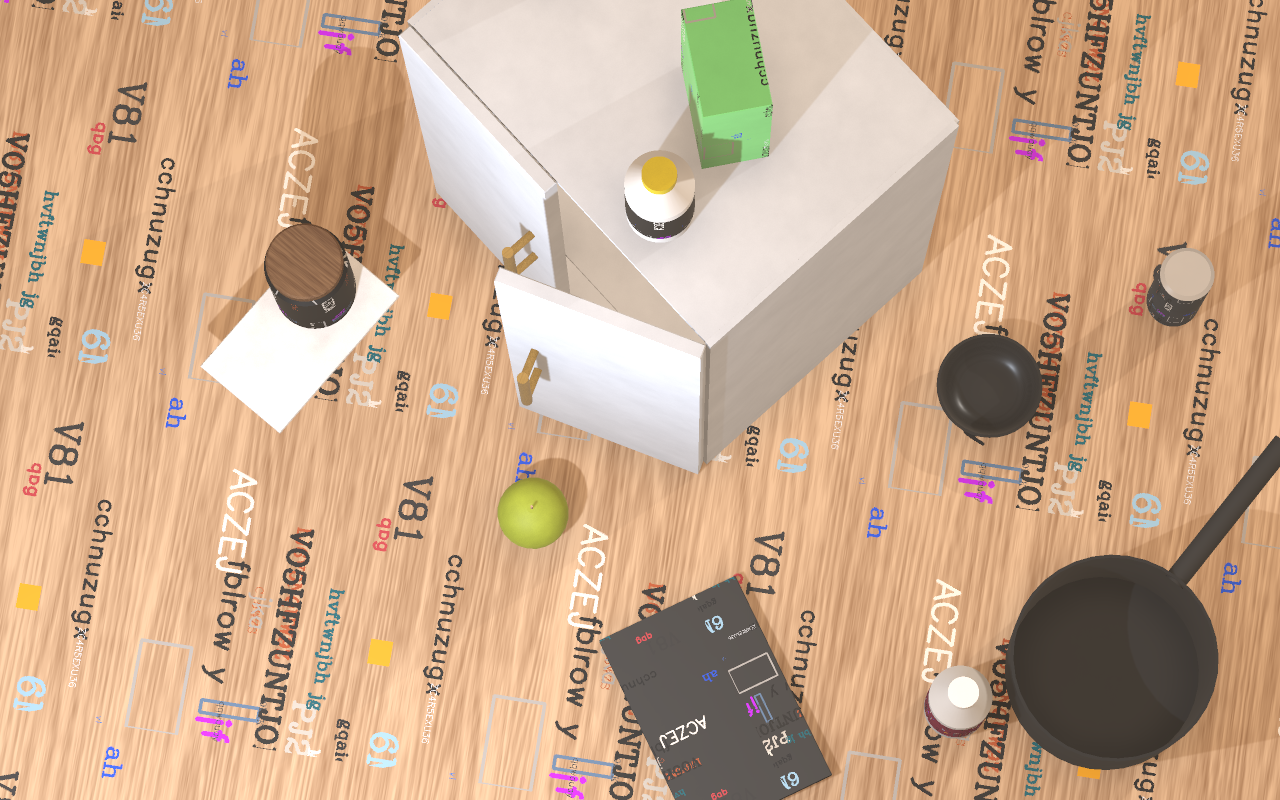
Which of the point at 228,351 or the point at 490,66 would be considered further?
the point at 228,351

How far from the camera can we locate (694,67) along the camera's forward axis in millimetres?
3588

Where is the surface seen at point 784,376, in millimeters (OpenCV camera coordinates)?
(141, -23, 4224)

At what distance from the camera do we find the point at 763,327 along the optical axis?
3862 mm

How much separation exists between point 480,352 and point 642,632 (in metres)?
0.33

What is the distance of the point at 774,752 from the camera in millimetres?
4251

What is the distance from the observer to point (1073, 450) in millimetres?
4318

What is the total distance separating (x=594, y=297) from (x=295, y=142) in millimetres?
344

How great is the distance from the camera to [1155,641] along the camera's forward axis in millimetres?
4278

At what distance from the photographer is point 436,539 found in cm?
430.8

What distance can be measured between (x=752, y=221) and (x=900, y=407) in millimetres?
623

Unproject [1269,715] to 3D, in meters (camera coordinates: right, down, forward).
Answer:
(0.620, 0.311, 4.268)

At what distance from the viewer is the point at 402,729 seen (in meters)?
4.27

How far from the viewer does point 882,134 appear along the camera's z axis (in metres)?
3.76

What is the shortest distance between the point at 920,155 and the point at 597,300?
66.2 cm

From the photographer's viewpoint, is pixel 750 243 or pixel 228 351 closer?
pixel 750 243

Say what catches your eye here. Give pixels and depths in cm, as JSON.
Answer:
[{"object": "book", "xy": [715, 701], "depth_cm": 426.1}, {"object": "box", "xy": [726, 82], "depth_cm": 358.5}]
